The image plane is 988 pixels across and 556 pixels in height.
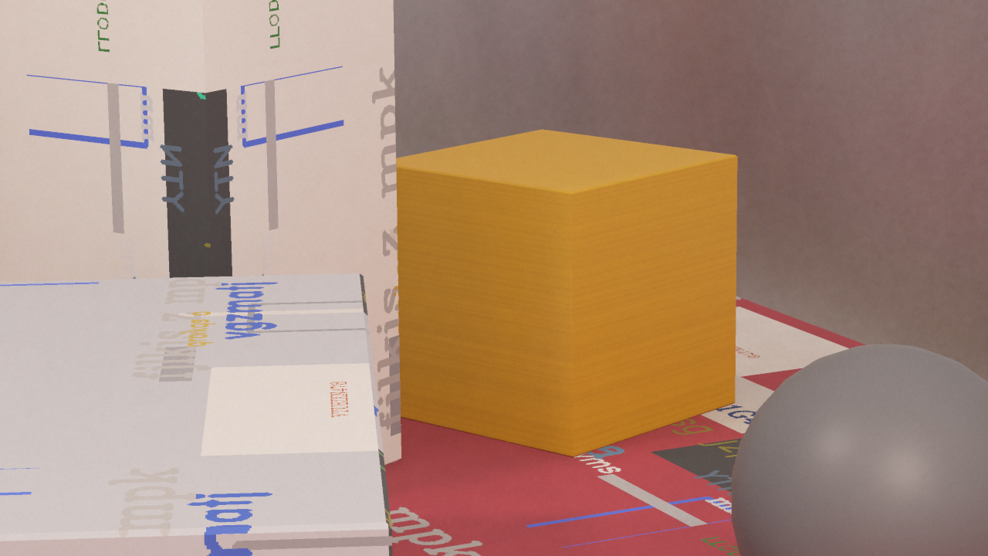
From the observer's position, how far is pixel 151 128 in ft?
1.89

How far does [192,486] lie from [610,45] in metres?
0.58

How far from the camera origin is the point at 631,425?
0.65 metres

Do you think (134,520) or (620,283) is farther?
(620,283)

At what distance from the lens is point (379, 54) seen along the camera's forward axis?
61.1 cm

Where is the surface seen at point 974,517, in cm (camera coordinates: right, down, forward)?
(8.4, 4.2, 48.1)

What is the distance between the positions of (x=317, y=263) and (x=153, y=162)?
4.7cm

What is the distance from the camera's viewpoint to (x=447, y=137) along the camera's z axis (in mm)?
1099

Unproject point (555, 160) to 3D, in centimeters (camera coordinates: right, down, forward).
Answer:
(1.5, -2.8, 66.5)

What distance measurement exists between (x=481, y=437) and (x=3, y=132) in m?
0.14

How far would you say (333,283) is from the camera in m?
0.55

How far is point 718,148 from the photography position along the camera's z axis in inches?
35.78

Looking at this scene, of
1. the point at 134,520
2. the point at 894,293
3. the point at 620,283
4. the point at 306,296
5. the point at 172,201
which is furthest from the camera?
the point at 894,293

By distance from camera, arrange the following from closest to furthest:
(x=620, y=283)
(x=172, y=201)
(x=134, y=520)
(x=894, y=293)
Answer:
(x=134, y=520) → (x=172, y=201) → (x=620, y=283) → (x=894, y=293)

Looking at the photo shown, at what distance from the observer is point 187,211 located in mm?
573

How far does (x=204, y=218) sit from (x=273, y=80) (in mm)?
34

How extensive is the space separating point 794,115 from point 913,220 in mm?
69

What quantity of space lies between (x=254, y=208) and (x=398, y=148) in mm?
564

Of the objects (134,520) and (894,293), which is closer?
(134,520)

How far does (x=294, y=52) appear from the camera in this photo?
1.924 feet

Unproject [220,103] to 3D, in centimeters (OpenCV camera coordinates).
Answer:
(-5.7, -3.6, 56.9)

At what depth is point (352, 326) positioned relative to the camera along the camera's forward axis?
509 mm

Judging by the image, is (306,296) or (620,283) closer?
(306,296)
